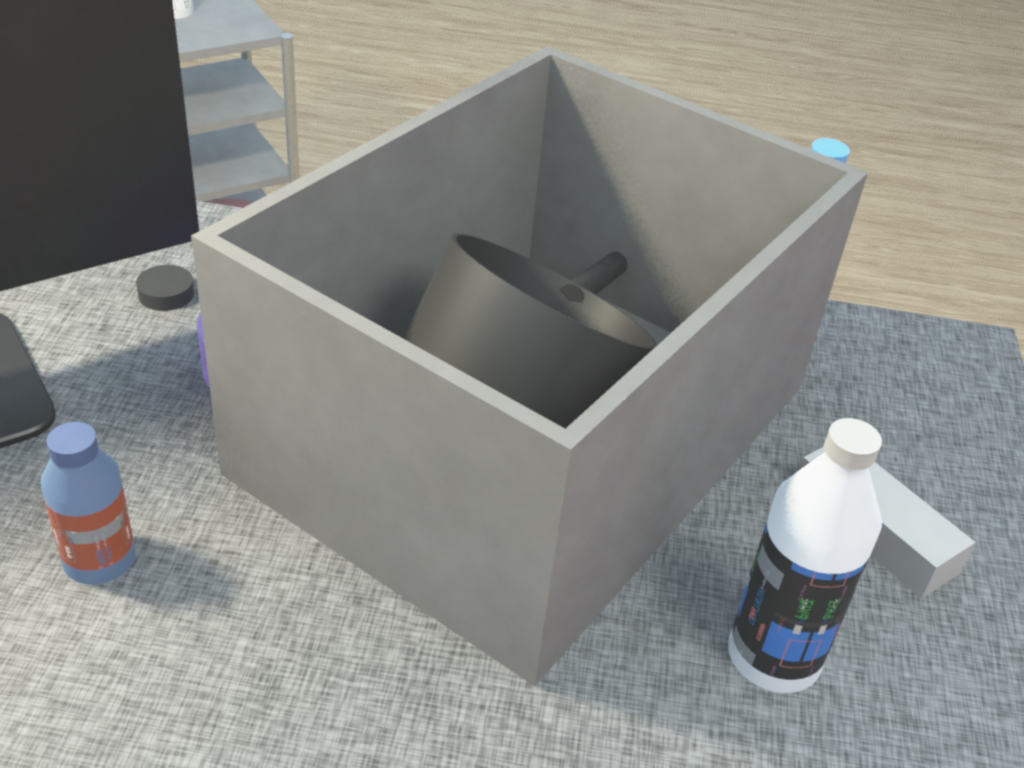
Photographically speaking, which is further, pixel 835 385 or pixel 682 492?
pixel 835 385

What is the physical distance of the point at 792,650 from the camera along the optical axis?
759 millimetres

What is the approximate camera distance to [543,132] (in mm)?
1048

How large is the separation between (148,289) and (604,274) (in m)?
0.406

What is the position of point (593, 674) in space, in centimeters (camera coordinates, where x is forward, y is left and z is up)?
(78.9, -5.5, -19.6)

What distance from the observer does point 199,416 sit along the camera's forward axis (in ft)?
3.112

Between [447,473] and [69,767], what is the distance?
0.290 metres

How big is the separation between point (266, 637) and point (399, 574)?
99 millimetres

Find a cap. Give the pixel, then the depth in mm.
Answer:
[165,287], 1047 mm

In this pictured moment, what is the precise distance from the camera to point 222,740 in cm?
73.1

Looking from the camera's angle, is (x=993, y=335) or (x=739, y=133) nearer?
(x=739, y=133)

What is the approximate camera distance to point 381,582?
834 millimetres

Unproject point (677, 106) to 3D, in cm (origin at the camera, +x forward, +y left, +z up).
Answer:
(94.9, -13.4, 22.5)

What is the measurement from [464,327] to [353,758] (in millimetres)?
288

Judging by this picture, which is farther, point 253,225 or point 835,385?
point 835,385

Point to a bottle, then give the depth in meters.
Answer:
[86,506], 0.765 meters

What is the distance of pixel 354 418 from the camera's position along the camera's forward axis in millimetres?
749

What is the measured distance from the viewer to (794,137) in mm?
3223

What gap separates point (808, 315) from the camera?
3.075 ft
